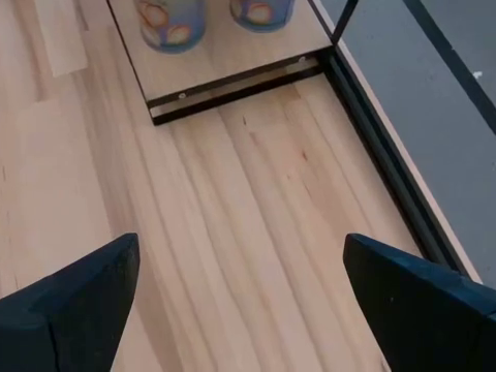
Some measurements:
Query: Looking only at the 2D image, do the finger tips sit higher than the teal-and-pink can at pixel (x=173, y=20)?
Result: No
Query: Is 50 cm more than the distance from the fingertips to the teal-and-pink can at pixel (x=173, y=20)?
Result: Yes
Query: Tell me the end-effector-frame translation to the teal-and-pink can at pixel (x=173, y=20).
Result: Left: 4.8 cm / up: 9.1 cm / forward: 23.6 cm
